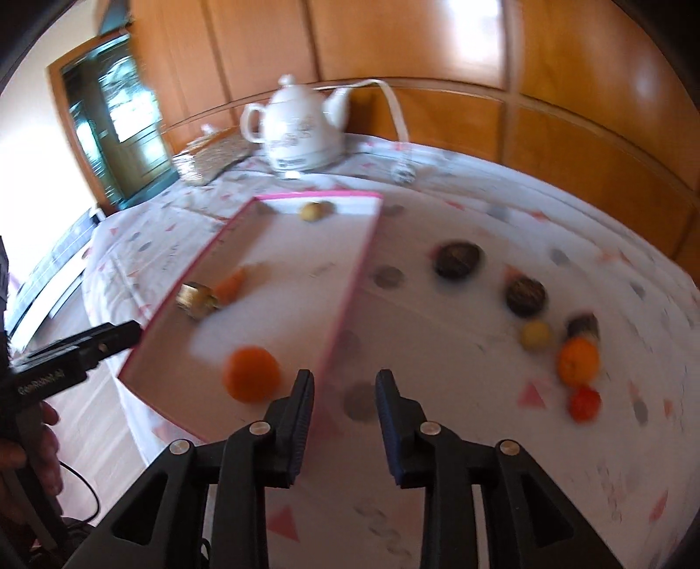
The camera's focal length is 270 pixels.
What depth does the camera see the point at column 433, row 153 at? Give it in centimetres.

39.6 centimetres

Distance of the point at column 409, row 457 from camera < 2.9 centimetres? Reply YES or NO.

NO

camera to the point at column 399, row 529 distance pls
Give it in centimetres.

12.0 centimetres

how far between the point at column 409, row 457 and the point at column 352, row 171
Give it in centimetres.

44.5 centimetres

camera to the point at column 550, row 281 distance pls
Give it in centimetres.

22.7 centimetres

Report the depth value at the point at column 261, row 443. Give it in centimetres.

7.1 centimetres

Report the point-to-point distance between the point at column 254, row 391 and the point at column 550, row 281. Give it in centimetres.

29.9 centimetres

